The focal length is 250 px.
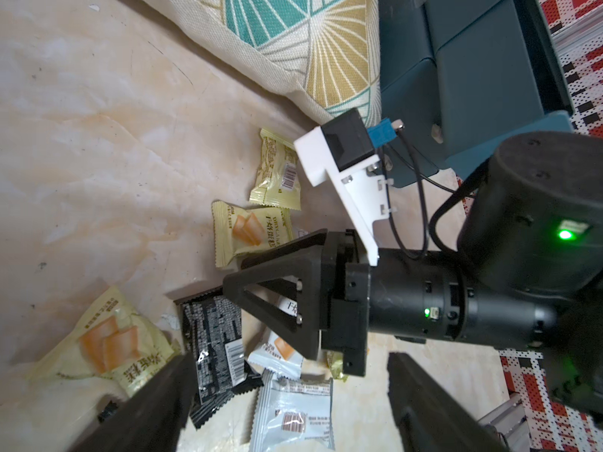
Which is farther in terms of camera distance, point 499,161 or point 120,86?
point 120,86

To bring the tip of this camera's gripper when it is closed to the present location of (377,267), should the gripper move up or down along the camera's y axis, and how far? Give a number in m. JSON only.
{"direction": "up", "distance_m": 0.024}

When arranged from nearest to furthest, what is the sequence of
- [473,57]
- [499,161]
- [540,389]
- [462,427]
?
[462,427] → [499,161] → [473,57] → [540,389]

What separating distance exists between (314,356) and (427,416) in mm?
101

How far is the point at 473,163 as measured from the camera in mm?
206

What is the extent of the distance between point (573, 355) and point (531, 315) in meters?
0.024

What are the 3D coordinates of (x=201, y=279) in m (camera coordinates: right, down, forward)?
(-0.082, 0.041, 0.205)

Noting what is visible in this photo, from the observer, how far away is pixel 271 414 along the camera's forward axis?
0.665ft

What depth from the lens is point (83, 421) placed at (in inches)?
5.55

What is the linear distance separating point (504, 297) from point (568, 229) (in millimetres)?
64

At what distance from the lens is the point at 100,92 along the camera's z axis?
18.8 cm

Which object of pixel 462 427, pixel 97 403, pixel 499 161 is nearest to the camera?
pixel 462 427

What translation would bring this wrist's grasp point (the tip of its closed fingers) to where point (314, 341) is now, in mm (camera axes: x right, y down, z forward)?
(13, 18, 66)

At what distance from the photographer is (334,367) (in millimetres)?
246

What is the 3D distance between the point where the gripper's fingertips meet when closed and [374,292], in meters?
0.084

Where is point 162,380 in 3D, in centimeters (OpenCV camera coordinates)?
(-4.3, 4.5, 7.7)

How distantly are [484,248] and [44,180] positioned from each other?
0.857 feet

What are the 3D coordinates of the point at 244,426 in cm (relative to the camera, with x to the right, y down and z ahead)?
(-4.5, 14.7, 19.9)

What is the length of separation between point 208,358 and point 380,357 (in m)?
0.230

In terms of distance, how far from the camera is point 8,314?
13.2 centimetres

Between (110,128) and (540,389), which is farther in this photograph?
(540,389)

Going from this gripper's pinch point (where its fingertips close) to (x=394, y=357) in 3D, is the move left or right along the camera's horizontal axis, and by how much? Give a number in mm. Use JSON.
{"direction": "right", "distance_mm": 37}

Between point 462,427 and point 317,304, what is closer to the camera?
point 462,427

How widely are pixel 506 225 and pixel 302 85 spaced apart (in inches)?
7.30

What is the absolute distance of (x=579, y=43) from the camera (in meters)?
0.617

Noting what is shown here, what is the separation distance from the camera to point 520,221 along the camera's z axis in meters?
0.113

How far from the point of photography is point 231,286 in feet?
0.608
